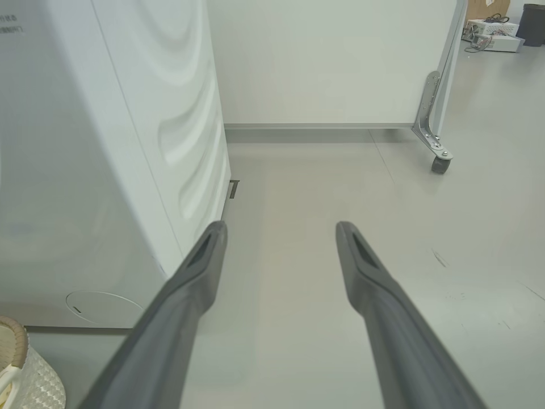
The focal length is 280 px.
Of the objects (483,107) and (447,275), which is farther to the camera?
(483,107)

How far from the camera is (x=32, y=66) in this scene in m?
0.183

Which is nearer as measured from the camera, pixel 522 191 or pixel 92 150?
pixel 92 150

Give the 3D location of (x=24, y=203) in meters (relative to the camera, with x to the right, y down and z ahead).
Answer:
(-0.235, -0.002, 0.253)

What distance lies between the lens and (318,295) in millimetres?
487

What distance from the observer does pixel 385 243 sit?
1.908 ft

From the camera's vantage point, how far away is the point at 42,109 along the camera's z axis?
201mm

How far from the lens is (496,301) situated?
469 millimetres

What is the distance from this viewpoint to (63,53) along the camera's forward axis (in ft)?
0.591

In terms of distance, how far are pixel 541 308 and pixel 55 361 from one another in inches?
31.56

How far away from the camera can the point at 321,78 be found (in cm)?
78.6

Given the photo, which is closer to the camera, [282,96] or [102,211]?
[102,211]

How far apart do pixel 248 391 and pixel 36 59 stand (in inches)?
16.46

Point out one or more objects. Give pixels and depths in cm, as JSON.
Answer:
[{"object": "washing machine", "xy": [76, 142], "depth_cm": 21.6}]

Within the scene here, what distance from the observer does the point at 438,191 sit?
2.377ft

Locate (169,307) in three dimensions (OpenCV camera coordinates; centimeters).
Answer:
(-2.7, 2.7, 7.0)

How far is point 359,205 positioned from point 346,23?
44.6 cm

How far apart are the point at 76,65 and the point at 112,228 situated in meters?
0.149
